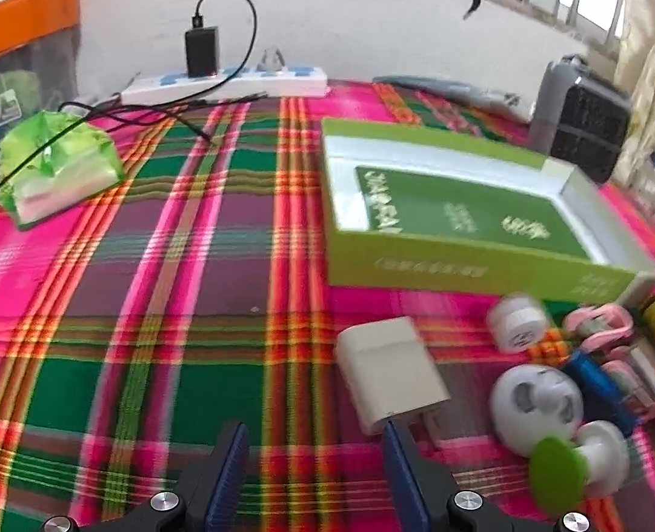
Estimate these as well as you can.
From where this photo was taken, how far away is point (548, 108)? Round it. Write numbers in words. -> Thirty centimetres
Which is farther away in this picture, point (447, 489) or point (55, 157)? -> Point (55, 157)
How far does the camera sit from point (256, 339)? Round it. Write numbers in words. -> Sixteen centimetres
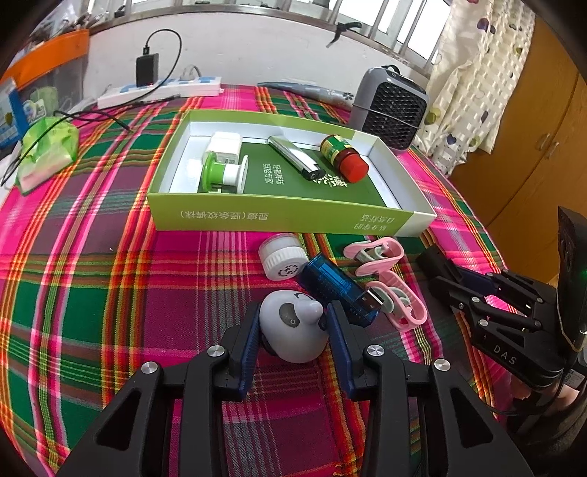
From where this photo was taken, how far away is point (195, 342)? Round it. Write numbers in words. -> Eleven centimetres
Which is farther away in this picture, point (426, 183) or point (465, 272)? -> Point (426, 183)
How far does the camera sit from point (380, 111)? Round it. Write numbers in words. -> Twenty-six centimetres
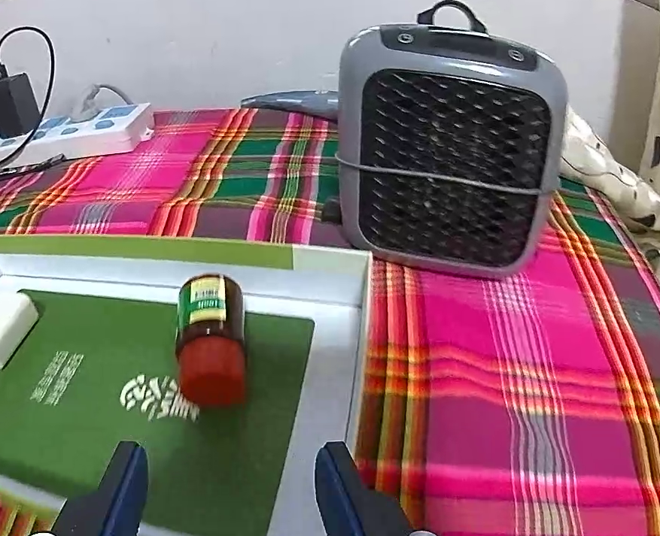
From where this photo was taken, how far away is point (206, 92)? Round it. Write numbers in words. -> Fifty-eight centimetres
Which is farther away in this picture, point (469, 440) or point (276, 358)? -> Point (276, 358)
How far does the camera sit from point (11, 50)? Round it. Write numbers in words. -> Fifty centimetres
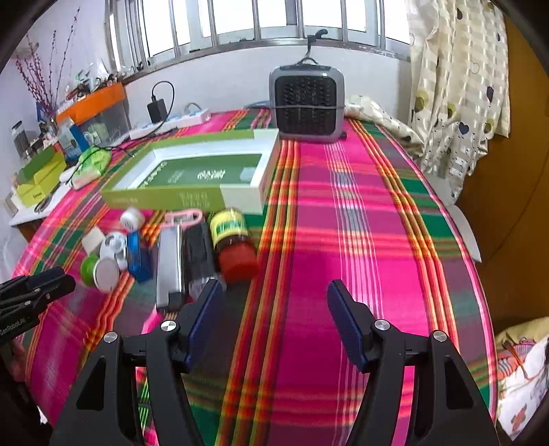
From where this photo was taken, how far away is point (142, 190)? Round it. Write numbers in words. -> Twenty-one centimetres
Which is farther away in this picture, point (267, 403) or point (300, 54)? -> Point (300, 54)
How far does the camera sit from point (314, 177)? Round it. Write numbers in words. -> Twenty-five centimetres
